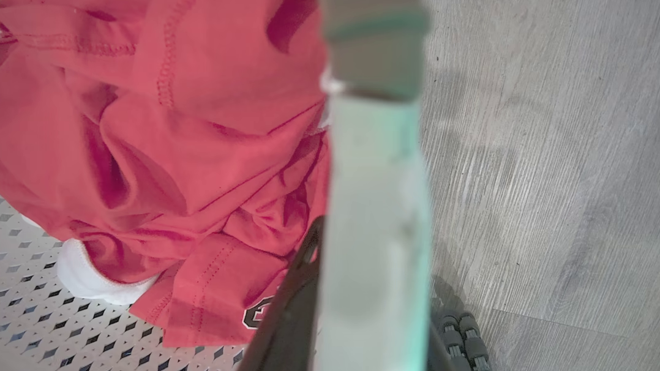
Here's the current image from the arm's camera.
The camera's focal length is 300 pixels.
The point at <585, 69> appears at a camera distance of 32.9 centimeters.
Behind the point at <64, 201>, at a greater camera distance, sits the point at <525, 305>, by 24.7 centimeters.
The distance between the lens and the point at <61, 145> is 14.4 centimeters.
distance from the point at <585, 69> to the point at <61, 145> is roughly 48.0 centimeters
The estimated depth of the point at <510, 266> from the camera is 39.2 centimeters.
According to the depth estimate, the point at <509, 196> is 37.8 centimeters from the camera.
